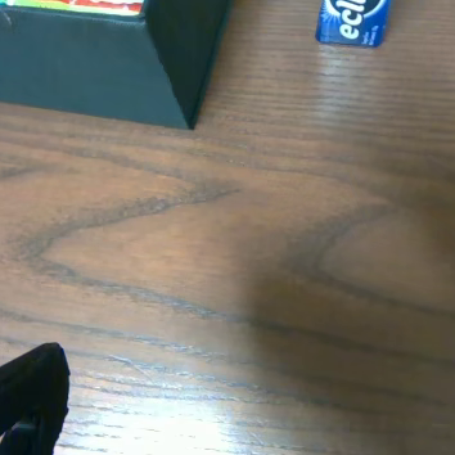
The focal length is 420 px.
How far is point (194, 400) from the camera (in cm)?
18.3
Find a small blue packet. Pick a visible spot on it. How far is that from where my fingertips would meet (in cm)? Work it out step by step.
Where the fingertips would meet: at (262, 375), depth ≈ 9.5 cm
Small blue packet: at (342, 25), depth ≈ 23.1 cm
Forward = object depth − fingertip depth = 23.1 − 9.5 = 13.6 cm
Right of the fingertips ≈ 4.4 cm
Down from the fingertips ≈ -14.4 cm
Total distance = √(forward² + right² + down²) = √(13.6² + 4.4² + (-14.4)²) = 20.3 cm
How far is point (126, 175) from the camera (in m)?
0.222
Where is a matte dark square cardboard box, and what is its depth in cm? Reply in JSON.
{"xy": [100, 64], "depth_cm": 19.0}
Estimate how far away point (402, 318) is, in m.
0.189
